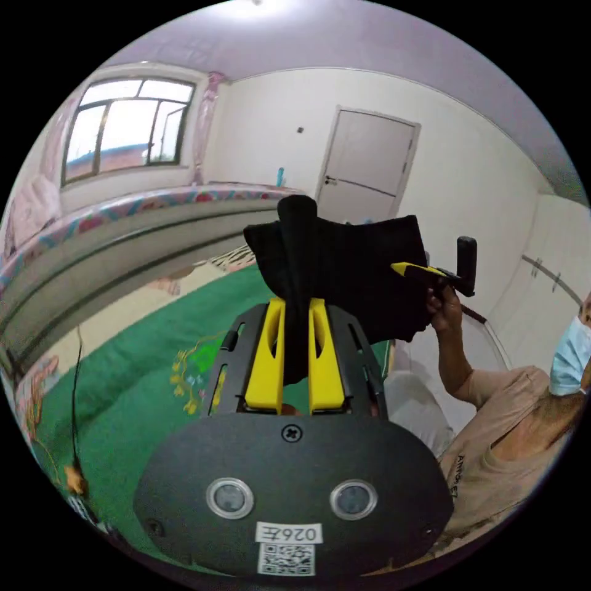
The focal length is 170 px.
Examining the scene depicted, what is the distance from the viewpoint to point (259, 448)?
0.134 feet

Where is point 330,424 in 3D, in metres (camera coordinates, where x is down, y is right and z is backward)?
(0.041, 0.010, -0.048)

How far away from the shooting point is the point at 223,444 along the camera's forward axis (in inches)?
1.59

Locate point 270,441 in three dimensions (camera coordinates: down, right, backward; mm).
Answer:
(44, -9, -43)

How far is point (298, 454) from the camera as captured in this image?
4.0cm

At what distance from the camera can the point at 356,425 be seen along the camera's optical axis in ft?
0.154

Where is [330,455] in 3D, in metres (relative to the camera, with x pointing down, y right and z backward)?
(0.046, 0.010, -0.039)

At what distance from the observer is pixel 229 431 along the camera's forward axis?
1.75 inches

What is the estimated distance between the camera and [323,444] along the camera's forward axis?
0.139 ft

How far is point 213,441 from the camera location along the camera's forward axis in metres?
0.041

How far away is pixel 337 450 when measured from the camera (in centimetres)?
4.0

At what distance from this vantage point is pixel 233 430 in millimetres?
45
